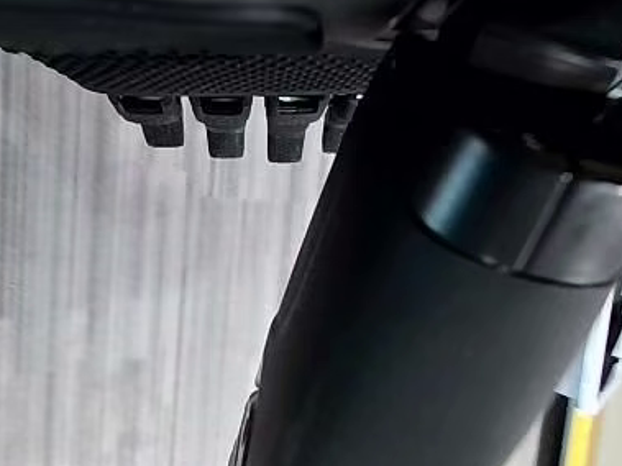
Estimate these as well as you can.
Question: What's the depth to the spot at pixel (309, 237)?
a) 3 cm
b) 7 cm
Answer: b

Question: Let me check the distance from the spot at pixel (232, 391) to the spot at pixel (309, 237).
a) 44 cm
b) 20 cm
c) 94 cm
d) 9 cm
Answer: c

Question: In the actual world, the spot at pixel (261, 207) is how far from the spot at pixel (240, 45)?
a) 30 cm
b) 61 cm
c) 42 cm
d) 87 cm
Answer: d

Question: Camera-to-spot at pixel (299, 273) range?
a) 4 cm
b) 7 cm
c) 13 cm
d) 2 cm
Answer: b

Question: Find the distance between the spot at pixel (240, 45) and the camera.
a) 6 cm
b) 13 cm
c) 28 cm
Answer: a

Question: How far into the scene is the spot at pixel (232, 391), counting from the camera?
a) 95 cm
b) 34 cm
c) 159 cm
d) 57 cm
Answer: a

